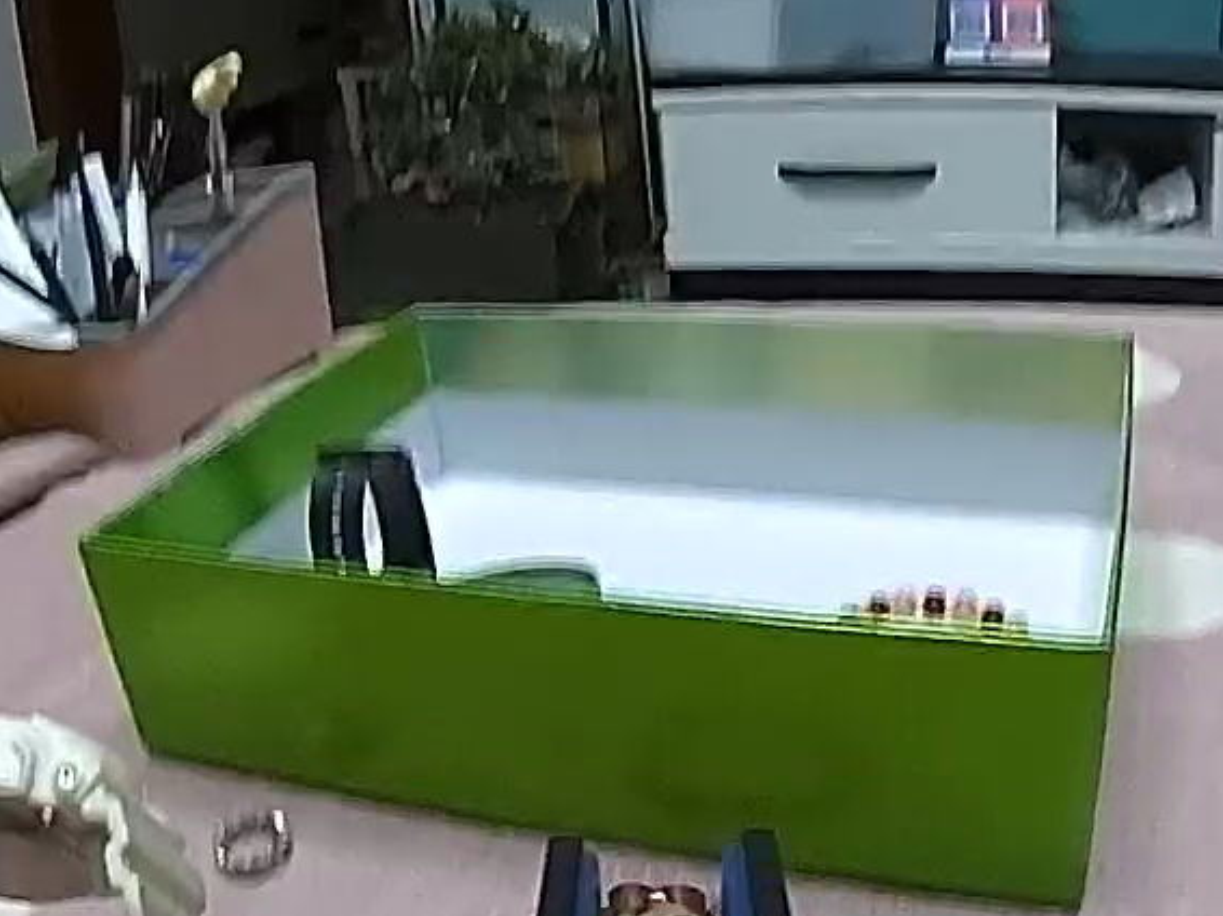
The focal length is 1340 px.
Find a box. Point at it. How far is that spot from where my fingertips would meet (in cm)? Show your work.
Where the fingertips would meet: at (679, 902), depth ≈ 12.9 cm
Box: at (753, 474), depth ≈ 50.0 cm
Forward = object depth - fingertip depth = 50.0 - 12.9 = 37.1 cm
Right of the fingertips ≈ 3.1 cm
Down from the fingertips ≈ -6.0 cm
Total distance = √(forward² + right² + down²) = √(37.1² + 3.1² + (-6.0)²) = 37.7 cm
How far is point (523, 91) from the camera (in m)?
2.077
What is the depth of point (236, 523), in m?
0.421
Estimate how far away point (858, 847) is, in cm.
30.6
